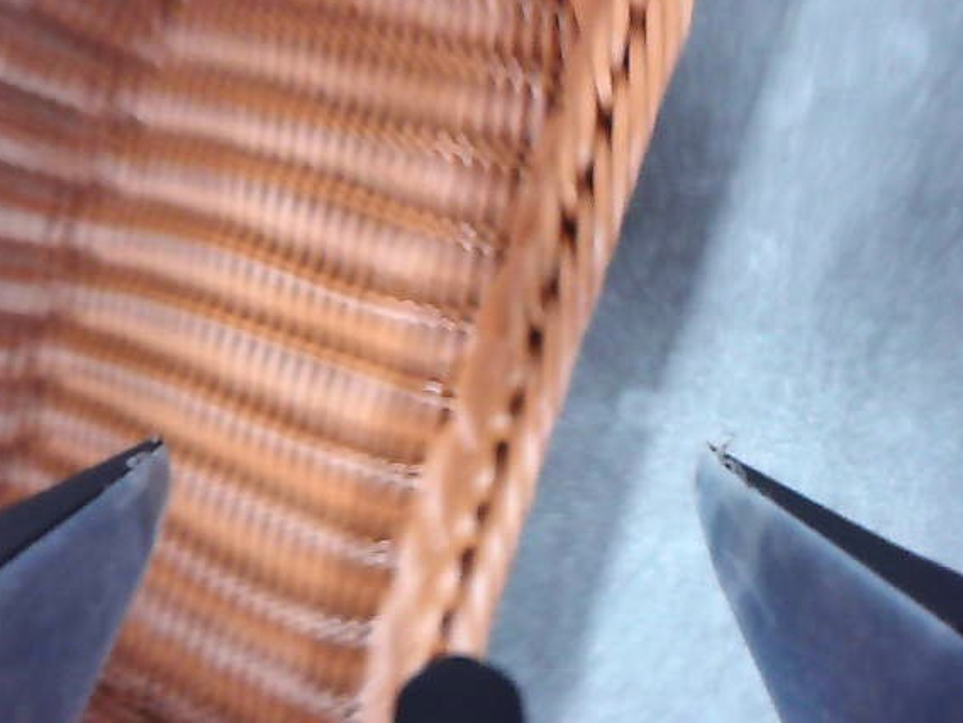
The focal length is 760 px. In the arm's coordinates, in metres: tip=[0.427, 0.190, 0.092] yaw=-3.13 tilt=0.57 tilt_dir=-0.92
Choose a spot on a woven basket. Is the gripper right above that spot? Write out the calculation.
Woven basket: at (263, 184)
Spot straight below the gripper: (486, 449)
Error right in the image ≈ -0.082 m
Error up in the image ≈ 0.070 m
Image right, in the arm's axes = (cos(yaw), sin(yaw)) = (cos(-3.13), sin(-3.13)) = (-1.000, -0.012)
Image up, in the arm's axes = (-sin(yaw), cos(yaw)) = (0.012, -1.000)
Move = error right × image right + error up × image up = -0.082 × (-1.000, -0.012) + 0.070 × (0.012, -1.000) = (0.083, -0.069) m
Target = tip + move = (0.427, 0.190) + (0.083, -0.069) = (0.510, 0.121) m
Length of the move = √(0.083² + (-0.069)²) = 0.108 m
Lined up (within 0.02 m)? 0.108 ≥ 0.02, so no
